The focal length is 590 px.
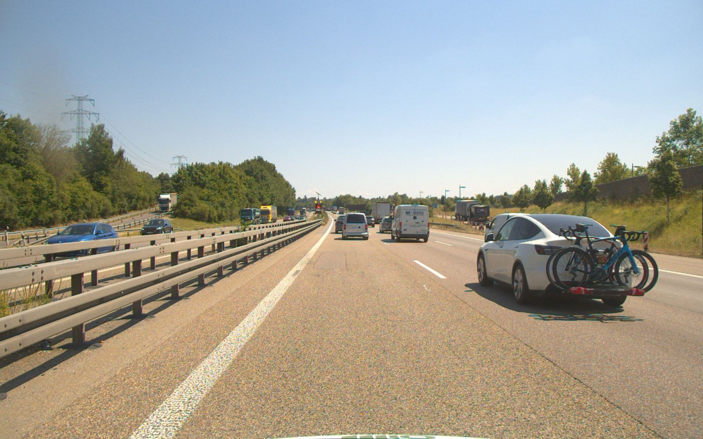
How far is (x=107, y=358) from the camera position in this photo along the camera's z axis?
6.47m

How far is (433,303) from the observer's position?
35.5 ft

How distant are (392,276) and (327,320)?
22.7 feet

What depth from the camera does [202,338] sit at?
747cm

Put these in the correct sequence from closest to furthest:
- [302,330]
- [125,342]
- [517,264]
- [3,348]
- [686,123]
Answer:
[3,348]
[125,342]
[302,330]
[517,264]
[686,123]

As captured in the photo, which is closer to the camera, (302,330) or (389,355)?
(389,355)

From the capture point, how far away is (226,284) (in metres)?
13.6

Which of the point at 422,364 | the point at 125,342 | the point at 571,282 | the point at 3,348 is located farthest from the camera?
the point at 571,282

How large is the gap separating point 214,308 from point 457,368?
202 inches

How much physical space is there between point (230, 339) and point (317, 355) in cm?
140

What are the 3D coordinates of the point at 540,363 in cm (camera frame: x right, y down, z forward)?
(197, 151, 634)

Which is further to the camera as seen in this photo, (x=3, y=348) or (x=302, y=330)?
(x=302, y=330)

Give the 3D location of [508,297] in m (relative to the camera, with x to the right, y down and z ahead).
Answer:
(2.97, 1.53, 11.64)

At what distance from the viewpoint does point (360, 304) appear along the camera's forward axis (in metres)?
10.6

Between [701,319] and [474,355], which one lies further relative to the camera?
[701,319]

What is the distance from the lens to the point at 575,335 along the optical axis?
7.86 metres

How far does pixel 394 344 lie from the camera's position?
7136 millimetres

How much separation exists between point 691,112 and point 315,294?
6608cm

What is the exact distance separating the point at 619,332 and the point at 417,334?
9.22 feet

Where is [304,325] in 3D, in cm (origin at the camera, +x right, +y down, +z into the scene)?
(-75, 150, 843)

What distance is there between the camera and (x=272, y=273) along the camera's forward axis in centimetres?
1613

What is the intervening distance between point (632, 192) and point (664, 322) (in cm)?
5409

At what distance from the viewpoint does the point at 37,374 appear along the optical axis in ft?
19.1
